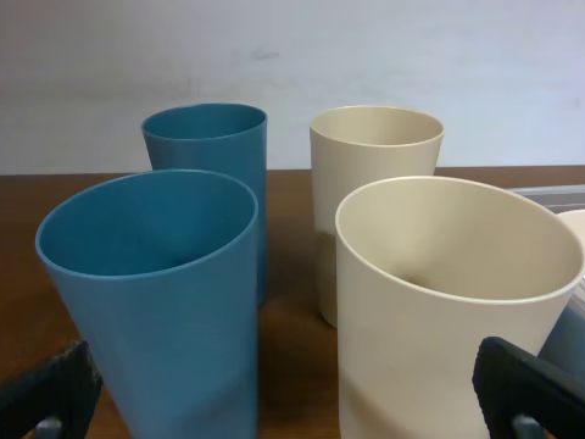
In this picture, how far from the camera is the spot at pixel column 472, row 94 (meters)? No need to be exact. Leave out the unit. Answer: 0.57
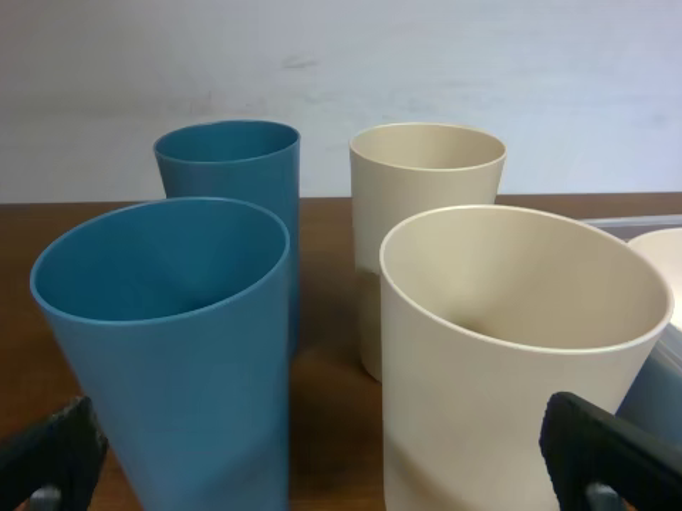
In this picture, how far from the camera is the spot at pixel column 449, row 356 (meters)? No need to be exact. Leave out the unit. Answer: 0.13
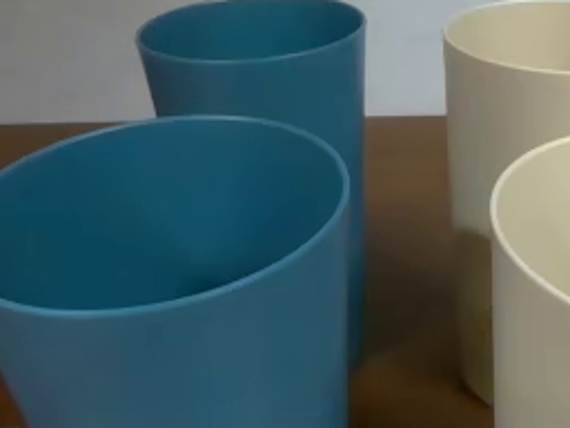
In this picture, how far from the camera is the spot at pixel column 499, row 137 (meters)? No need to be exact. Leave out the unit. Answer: 0.24
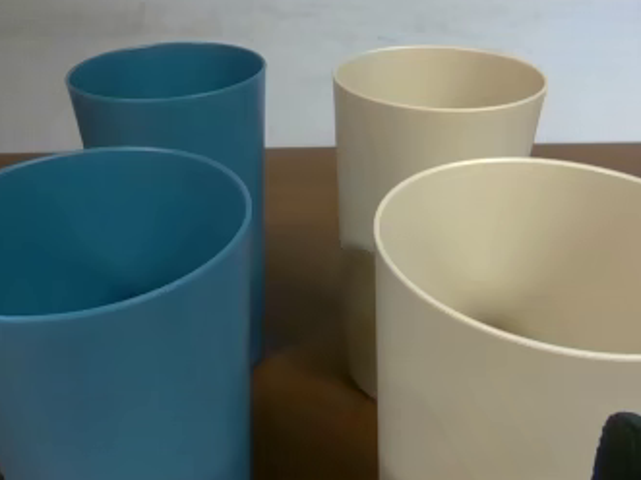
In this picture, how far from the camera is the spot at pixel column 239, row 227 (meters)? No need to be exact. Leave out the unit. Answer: 0.17
